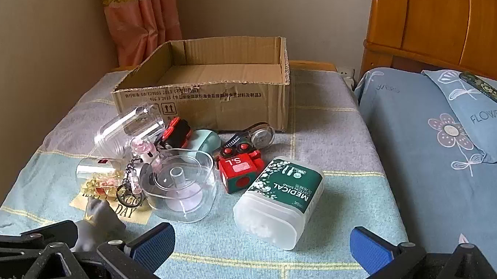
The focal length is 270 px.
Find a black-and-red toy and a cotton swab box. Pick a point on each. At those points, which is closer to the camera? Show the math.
Black-and-red toy: at (175, 132), depth ≈ 31.9 cm
Cotton swab box: at (279, 202), depth ≈ 24.0 cm
Depths: 24.0 < 31.9
Closer to the camera: cotton swab box
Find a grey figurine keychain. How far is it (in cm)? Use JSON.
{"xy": [97, 224], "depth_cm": 22.5}
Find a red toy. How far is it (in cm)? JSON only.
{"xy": [239, 165], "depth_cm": 29.7}
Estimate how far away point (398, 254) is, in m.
0.09
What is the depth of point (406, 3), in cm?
68.2
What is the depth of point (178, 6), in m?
0.96
